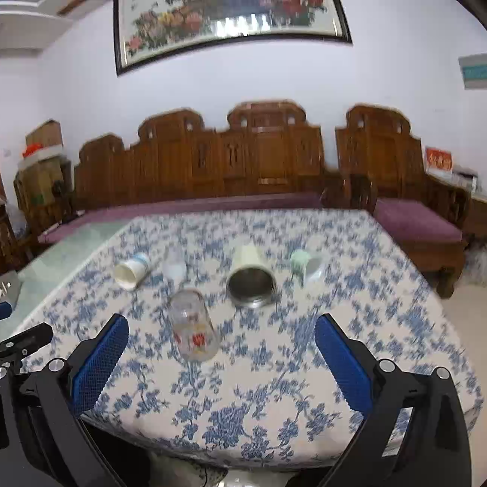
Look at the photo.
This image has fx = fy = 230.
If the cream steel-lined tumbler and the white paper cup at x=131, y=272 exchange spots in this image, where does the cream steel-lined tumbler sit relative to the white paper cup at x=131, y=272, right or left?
left

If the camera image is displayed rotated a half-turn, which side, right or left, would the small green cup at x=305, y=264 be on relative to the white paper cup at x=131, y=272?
left

